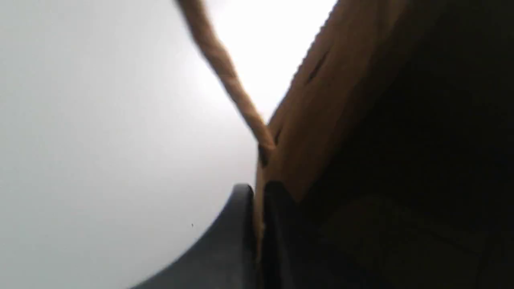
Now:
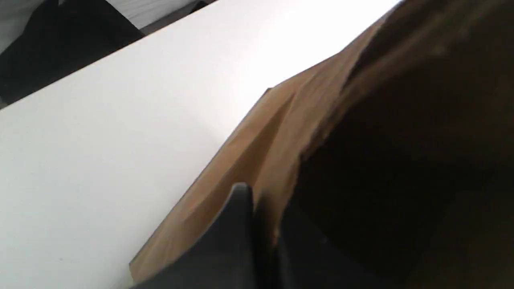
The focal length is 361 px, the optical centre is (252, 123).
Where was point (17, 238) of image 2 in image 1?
out of view
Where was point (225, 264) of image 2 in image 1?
on the gripper
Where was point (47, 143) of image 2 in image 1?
out of view
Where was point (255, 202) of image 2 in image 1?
on the gripper
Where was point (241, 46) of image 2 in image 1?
out of view
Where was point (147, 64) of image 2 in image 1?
out of view
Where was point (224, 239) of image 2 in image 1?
on the gripper
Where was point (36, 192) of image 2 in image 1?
out of view
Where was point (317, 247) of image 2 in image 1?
on the gripper
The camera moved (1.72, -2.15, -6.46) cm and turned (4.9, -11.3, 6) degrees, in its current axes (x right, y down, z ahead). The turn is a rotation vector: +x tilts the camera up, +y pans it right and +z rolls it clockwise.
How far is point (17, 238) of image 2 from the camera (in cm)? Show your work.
Same point in image 1: out of view, so can't triangulate
Depth ≈ 34.6 cm
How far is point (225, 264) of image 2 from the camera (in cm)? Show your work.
Same point in image 1: it moves with the camera, so can't triangulate
Depth ≈ 7.0 cm
